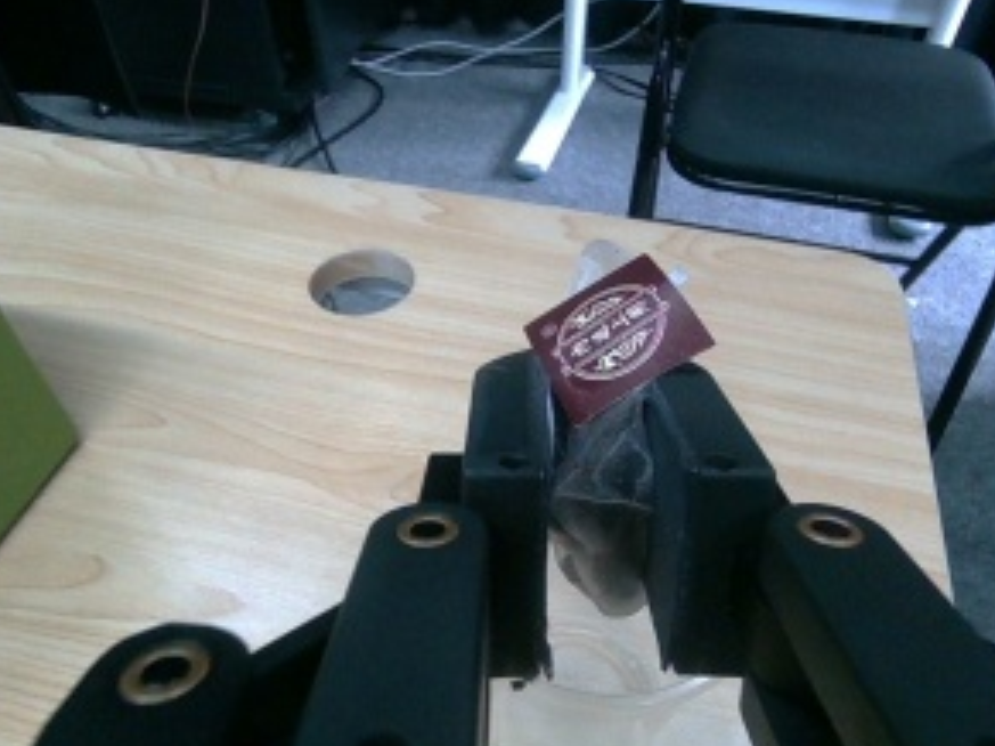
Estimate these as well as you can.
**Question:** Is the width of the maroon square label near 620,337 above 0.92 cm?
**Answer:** yes

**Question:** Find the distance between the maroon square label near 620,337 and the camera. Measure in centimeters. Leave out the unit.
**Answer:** 9.7

